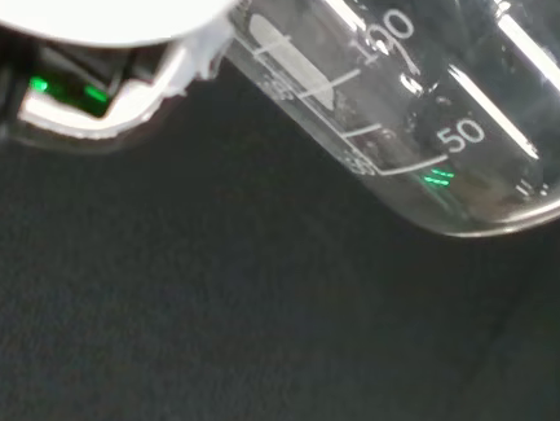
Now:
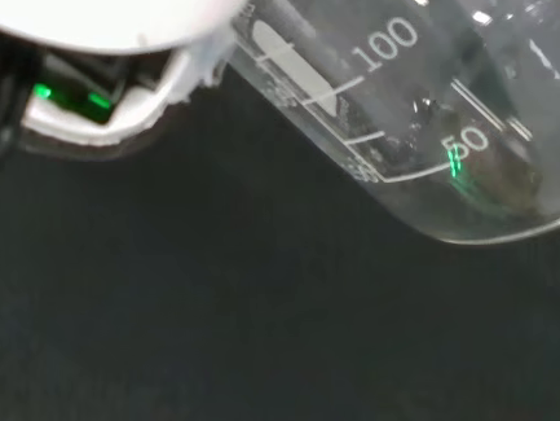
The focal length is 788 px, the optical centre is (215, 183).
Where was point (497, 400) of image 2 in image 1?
[396, 225]
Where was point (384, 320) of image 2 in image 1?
[311, 161]
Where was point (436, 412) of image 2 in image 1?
[347, 237]
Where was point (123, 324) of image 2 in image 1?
[74, 173]
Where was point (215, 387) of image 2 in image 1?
[160, 227]
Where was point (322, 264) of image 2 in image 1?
[260, 112]
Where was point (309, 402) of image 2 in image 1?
[243, 235]
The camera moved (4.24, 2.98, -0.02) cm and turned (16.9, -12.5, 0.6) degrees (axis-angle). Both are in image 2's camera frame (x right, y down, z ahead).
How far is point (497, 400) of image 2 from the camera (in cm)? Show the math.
Same point in image 1: (396, 225)
Lens distortion: small
Without the rotation = (396, 225) rotated by (-16.9, 12.5, -0.6) degrees = (612, 481)
Shift in x = 612 - 497 = 115 px
Pixels from centre = 612 - 215 = 397 px
Depth = (focal length * move right - pixels from centre * move ahead) / shift = (788 * 4.24 - 397 * (-0.02)) / 115 = (3341.12 - (-7.94)) / 115 = 3349.06 / 115 = 29.1 cm
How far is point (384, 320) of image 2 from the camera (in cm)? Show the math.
Same point in image 1: (311, 161)
Lens distortion: small
Without the rotation = (311, 161) rotated by (-16.9, 12.5, -0.6) degrees = (503, 403)
Shift in x = 503 - 384 = 119 px
Pixels from centre = 503 - 215 = 288 px
Depth = (focal length * move right - pixels from centre * move ahead) / shift = (788 * 4.24 - 288 * (-0.02)) / 119 = (3341.12 - (-5.76)) / 119 = 3346.88 / 119 = 28.1 cm
